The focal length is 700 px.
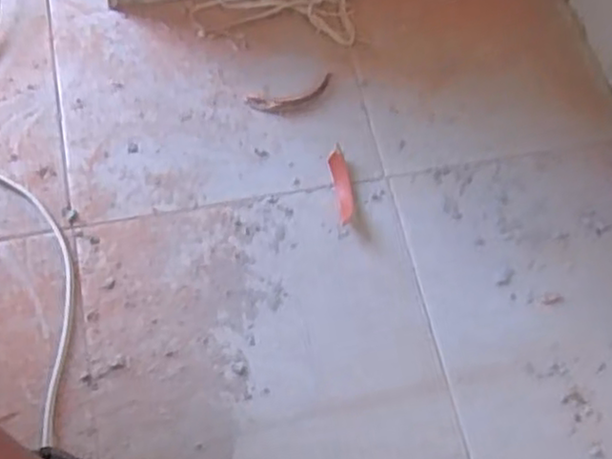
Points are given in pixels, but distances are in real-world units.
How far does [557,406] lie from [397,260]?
0.187 metres

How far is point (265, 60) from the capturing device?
745mm

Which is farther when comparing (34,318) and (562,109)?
(562,109)

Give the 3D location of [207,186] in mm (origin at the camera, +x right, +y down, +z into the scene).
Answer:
(-96, -41, 675)

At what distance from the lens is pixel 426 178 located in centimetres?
70.7

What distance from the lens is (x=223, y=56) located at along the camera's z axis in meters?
0.743

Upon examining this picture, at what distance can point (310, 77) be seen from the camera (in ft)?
2.414

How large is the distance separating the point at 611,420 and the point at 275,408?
295 millimetres

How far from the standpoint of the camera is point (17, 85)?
70.3 centimetres

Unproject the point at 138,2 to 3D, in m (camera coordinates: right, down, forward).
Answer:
(-0.182, -0.246, 0.753)

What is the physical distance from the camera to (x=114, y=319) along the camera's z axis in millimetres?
614

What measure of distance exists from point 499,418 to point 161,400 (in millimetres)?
290

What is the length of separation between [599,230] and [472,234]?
0.412ft

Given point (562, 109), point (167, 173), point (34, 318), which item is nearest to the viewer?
point (34, 318)

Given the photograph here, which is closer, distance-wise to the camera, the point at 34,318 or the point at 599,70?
the point at 34,318

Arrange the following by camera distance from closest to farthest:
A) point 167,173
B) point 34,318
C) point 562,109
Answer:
point 34,318 → point 167,173 → point 562,109

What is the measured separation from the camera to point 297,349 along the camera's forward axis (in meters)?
0.620

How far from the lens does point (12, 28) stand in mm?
737

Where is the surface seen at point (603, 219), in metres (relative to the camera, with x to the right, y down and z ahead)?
(0.290, -0.009, 0.707)

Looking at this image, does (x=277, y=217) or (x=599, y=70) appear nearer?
(x=277, y=217)

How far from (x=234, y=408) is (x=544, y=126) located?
43.7 centimetres

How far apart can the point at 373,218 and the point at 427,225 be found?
0.175 feet

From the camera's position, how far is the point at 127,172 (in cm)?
67.2
